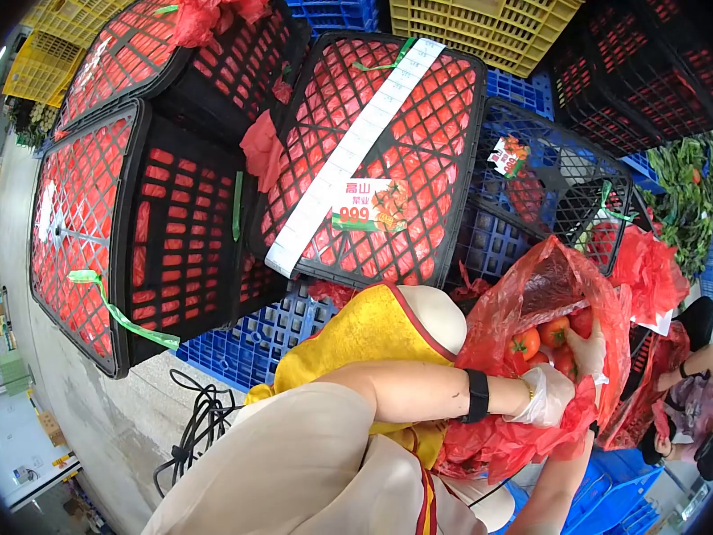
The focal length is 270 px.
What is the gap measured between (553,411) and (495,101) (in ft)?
2.48

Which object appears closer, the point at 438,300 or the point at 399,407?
the point at 399,407

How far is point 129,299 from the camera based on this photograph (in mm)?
233

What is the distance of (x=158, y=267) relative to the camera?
0.28 m

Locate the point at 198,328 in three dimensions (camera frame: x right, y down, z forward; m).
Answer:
(-0.261, 0.100, 0.391)

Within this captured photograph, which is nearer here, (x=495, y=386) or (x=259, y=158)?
(x=495, y=386)

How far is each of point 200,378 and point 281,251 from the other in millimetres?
906

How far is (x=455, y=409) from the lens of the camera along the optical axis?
9.61 inches

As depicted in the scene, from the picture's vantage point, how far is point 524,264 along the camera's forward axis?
0.40 m

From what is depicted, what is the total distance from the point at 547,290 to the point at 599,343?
16.3 centimetres

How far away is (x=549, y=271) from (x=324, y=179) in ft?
1.52

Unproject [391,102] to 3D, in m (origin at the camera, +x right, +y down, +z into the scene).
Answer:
(0.061, -0.285, 0.410)

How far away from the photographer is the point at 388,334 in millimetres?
307

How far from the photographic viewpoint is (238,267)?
456 millimetres

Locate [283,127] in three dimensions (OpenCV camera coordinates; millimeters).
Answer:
(-129, -250, 429)

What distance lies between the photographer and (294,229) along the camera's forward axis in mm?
437

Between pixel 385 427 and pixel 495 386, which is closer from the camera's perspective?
pixel 495 386

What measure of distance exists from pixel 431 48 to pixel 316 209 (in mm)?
390

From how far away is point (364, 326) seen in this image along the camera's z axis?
326 mm

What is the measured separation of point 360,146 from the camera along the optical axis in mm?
423

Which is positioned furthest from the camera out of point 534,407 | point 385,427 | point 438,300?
point 385,427

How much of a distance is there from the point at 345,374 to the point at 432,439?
0.28 m

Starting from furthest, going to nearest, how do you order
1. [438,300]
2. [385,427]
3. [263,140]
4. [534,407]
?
1. [263,140]
2. [385,427]
3. [438,300]
4. [534,407]
